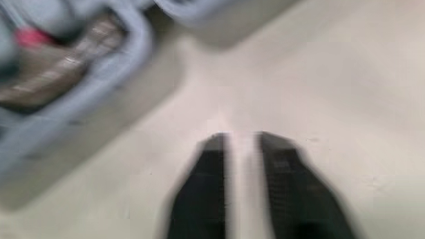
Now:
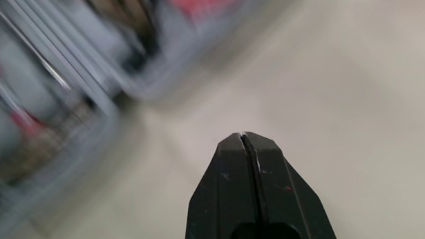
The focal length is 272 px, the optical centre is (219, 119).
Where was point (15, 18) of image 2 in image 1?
out of view
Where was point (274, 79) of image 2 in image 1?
[285, 64]
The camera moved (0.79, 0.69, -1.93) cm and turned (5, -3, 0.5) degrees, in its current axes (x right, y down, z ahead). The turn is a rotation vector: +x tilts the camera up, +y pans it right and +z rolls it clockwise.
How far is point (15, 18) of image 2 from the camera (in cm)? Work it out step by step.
Match in image 1: out of view, so can't triangulate
Depth: about 15.9 cm
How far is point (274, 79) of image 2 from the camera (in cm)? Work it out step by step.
Match in image 1: (285, 64)
Lens distortion: small
Without the rotation = (285, 64) rotated by (-5, 3, -0.5) degrees = (299, 87)
Disparity in x = 299 - 274 = 25 px
Pixels from centre = 299 - 219 = 80 px
Depth = (focal length * move right - pixels from centre * move ahead) / disparity = (272 * 0.79 - 80 * (-1.93)) / 25 = (214.88 - (-154.4)) / 25 = 369.28 / 25 = 14.8 cm
